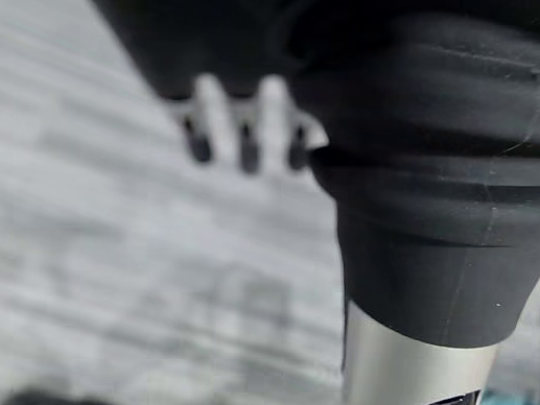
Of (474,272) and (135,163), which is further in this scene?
(135,163)

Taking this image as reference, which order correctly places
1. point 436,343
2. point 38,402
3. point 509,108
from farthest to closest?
point 38,402
point 436,343
point 509,108

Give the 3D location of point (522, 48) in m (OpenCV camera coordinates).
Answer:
(0.048, -0.029, 0.063)

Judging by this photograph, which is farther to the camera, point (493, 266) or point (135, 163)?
point (135, 163)

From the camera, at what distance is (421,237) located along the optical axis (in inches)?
3.10

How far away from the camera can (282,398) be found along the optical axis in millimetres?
559

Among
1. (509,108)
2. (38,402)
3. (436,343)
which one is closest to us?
(509,108)

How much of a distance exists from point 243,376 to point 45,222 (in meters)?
0.431

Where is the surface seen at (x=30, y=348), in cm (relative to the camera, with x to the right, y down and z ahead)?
(-38.1, 23.4, 52.8)

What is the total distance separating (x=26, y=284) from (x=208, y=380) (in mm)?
339

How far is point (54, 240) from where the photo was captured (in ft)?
1.889

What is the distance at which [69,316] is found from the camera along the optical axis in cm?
54.8

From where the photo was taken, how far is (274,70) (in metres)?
0.121

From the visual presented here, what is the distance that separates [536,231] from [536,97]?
0.030 meters

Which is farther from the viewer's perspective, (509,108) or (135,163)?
(135,163)

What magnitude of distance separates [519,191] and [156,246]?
585 mm

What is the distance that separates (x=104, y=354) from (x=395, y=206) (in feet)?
1.990

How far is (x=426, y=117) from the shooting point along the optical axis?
0.067 meters

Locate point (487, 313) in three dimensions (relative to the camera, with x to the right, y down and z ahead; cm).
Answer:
(5.9, 3.0, 8.4)

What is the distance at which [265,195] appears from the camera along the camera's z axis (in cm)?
62.6

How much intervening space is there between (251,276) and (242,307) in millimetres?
58

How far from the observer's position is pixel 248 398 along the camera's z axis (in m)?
0.551

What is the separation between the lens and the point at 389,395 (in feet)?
0.318
